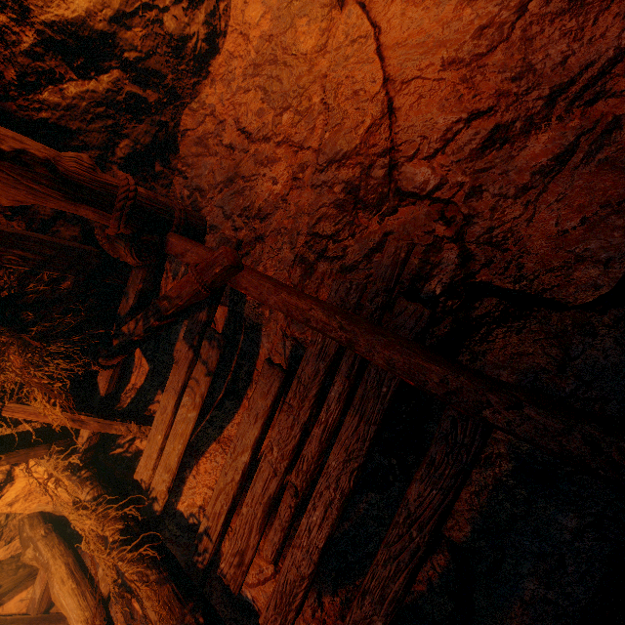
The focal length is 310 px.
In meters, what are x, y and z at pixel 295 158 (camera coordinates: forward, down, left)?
(2.93, -1.44, 0.16)

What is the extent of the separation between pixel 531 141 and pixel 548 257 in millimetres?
835

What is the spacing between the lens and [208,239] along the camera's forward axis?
342 centimetres

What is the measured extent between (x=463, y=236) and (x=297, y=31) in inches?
104

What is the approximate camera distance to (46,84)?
7.88 feet

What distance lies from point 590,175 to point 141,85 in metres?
3.76

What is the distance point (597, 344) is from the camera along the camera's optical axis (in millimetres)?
1697

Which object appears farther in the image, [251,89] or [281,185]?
[251,89]

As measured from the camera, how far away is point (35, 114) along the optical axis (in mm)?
2412

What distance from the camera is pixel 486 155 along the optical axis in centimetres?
213

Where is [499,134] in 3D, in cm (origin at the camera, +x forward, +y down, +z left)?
(212, -121, -127)

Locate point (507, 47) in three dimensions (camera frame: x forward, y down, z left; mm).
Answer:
(2186, -1854, -1363)

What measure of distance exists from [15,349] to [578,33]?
16.0 feet

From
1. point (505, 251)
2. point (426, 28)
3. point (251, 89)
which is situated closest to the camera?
point (505, 251)

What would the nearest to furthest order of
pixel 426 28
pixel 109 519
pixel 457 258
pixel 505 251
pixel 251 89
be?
pixel 505 251
pixel 457 258
pixel 426 28
pixel 109 519
pixel 251 89

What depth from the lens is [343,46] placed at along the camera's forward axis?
2.86m

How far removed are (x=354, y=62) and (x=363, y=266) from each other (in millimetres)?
1804

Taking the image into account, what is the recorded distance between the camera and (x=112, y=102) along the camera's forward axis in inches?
112

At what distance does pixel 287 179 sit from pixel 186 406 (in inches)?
92.4

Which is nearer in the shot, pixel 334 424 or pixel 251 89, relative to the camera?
pixel 334 424

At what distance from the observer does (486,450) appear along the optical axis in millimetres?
2137

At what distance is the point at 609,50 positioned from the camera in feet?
6.48

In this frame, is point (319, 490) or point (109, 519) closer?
point (319, 490)
